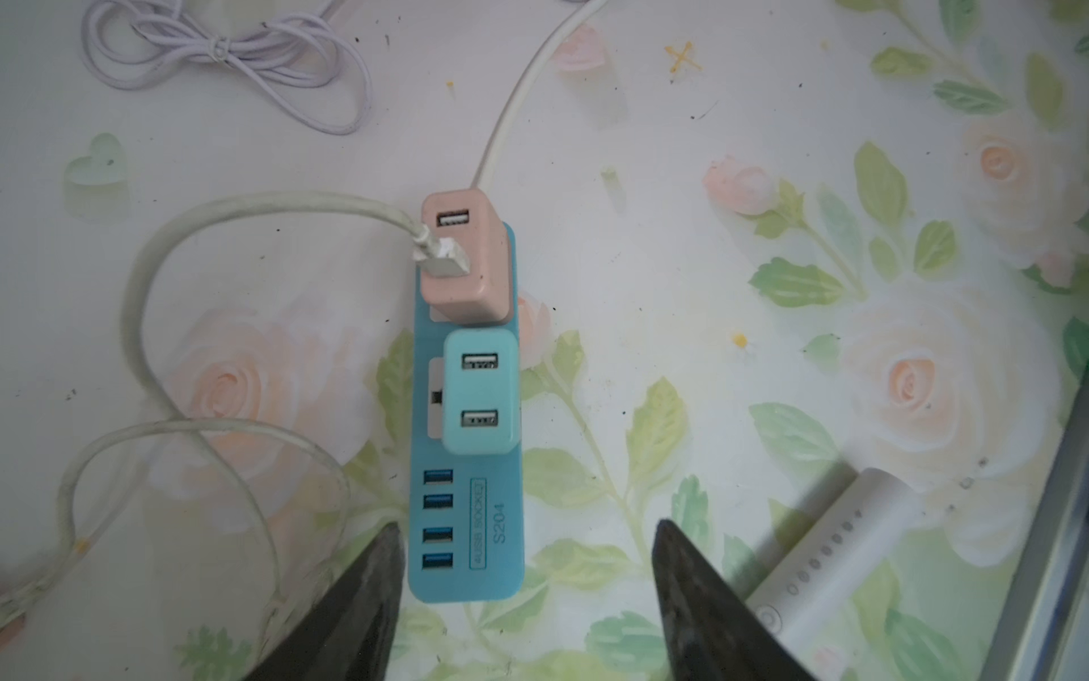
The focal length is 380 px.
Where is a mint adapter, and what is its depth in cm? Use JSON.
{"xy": [479, 391], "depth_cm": 13.0}
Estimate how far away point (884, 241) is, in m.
0.227
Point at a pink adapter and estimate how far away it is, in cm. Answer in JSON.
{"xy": [479, 289], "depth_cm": 13.5}
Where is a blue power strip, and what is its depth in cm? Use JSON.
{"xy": [507, 488], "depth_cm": 16.6}
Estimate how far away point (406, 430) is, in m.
0.200
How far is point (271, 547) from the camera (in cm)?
18.8
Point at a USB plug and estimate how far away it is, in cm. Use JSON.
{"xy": [438, 265], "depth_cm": 12.5}
